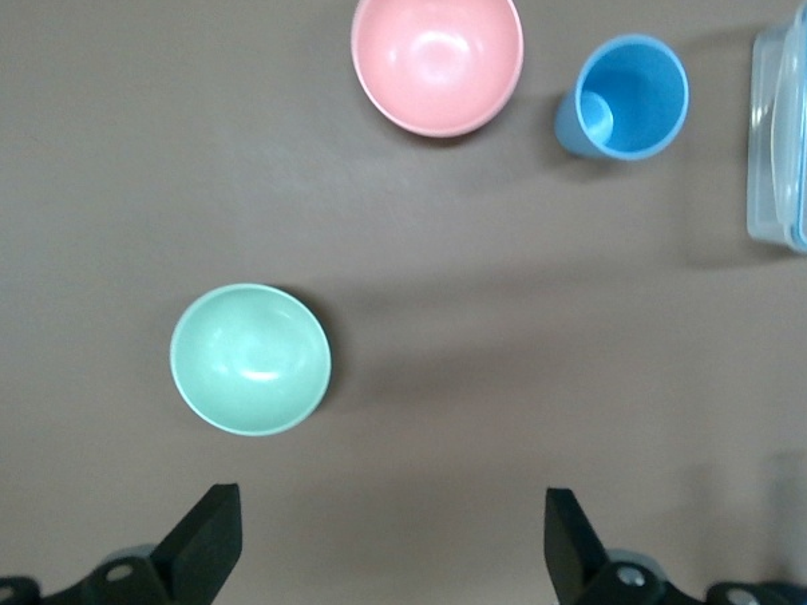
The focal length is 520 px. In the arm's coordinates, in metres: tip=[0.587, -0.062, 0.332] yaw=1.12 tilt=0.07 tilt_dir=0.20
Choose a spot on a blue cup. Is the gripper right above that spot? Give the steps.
Blue cup: at (622, 113)
Spot straight below the gripper: (402, 312)
Offset right in the picture ≈ 0.198 m
Offset up in the picture ≈ 0.181 m
Picture right, in the arm's axes = (cos(yaw), sin(yaw)) = (cos(1.12), sin(1.12)) = (0.436, 0.900)
Picture up, in the arm's axes = (-sin(yaw), cos(yaw)) = (-0.900, 0.436)
Move = offset right × picture right + offset up × picture up = 0.198 × (0.436, 0.900) + 0.181 × (-0.900, 0.436) = (-0.077, 0.257) m
Goal = tip + move = (0.587, -0.062) + (-0.077, 0.257) = (0.510, 0.195) m
Length of the move = √((-0.077)² + 0.257²) = 0.268 m
Lined up (within 0.02 m)? 0.268 ≥ 0.02, so no
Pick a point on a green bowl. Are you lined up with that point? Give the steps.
Green bowl: at (248, 351)
Spot straight below the gripper: (402, 312)
Offset right in the picture ≈ -0.147 m
Offset up in the picture ≈ -0.032 m
Picture right, in the arm's axes = (cos(yaw), sin(yaw)) = (cos(1.12), sin(1.12)) = (0.436, 0.900)
Picture up, in the arm's axes = (-sin(yaw), cos(yaw)) = (-0.900, 0.436)
Move = offset right × picture right + offset up × picture up = -0.147 × (0.436, 0.900) + (-0.032) × (-0.900, 0.436) = (-0.035, -0.146) m
Goal = tip + move = (0.587, -0.062) + (-0.035, -0.146) = (0.552, -0.208) m
Length of the move = √((-0.035)² + (-0.146)²) = 0.150 m
Lined up (within 0.02 m)? 0.150 ≥ 0.02, so no
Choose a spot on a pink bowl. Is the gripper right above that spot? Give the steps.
Pink bowl: at (435, 50)
Spot straight below the gripper: (402, 312)
Offset right in the picture ≈ 0.032 m
Offset up in the picture ≈ 0.233 m
Picture right, in the arm's axes = (cos(yaw), sin(yaw)) = (cos(1.12), sin(1.12)) = (0.436, 0.900)
Picture up, in the arm's axes = (-sin(yaw), cos(yaw)) = (-0.900, 0.436)
Move = offset right × picture right + offset up × picture up = 0.032 × (0.436, 0.900) + 0.233 × (-0.900, 0.436) = (-0.196, 0.130) m
Goal = tip + move = (0.587, -0.062) + (-0.196, 0.130) = (0.391, 0.068) m
Length of the move = √((-0.196)² + 0.130²) = 0.235 m
Lined up (within 0.02 m)? 0.235 ≥ 0.02, so no
